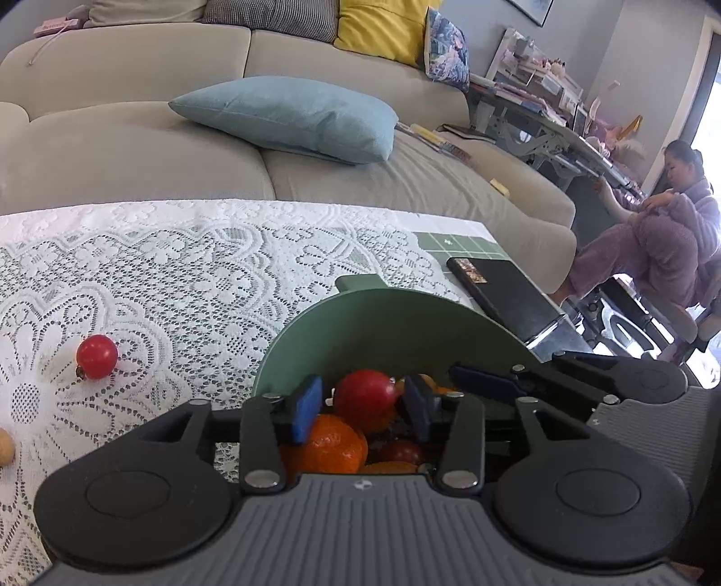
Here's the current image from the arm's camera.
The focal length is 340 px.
- Which has the lower depth value, point (145,209) or point (154,399)?
(A) point (154,399)
(B) point (145,209)
- A
- does point (329,172) sit closer to the lens than point (392,337) does
(A) Yes
(B) No
- B
- What's the depth to point (355,101)?
(A) 30 cm
(B) 60 cm
- B
- Which of point (528,148) and point (515,89) is the camera farther from?
(A) point (515,89)
(B) point (528,148)
- B
- What's the length of the vector from point (528,148) to point (145,209)?
(A) 51 cm
(B) 88 cm
(C) 263 cm
(D) 153 cm
- D
